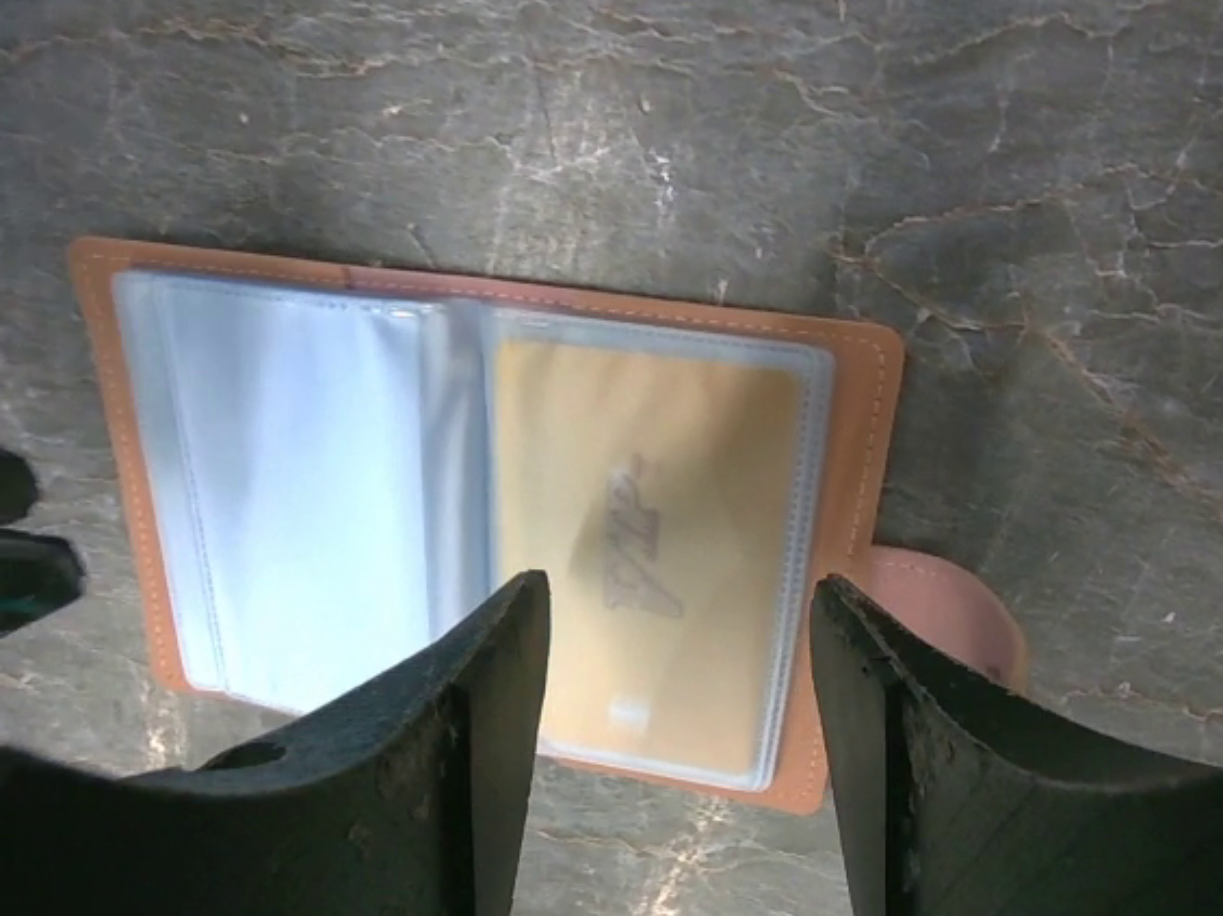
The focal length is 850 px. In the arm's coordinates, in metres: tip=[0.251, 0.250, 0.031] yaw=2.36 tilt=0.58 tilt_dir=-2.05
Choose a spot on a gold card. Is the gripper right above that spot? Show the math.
Gold card: pixel (641, 464)
Spot straight below the gripper: (690, 564)
Error right in the image ≈ -0.009 m
Error up in the image ≈ 0.019 m
Image right, in the arm's axes = (cos(yaw), sin(yaw)) = (cos(2.36), sin(2.36)) = (-0.710, 0.704)
Image up, in the arm's axes = (-sin(yaw), cos(yaw)) = (-0.704, -0.710)
Move = error right * image right + error up * image up = -0.009 * (-0.710, 0.704) + 0.019 * (-0.704, -0.710) = (-0.007, -0.020) m
Target = tip + move = (0.251, 0.250) + (-0.007, -0.020) = (0.244, 0.230) m
Distance to move = sqrt((-0.007)^2 + (-0.020)^2) = 0.021 m
Lined up (within 0.02 m)? 0.021 >= 0.02, so no
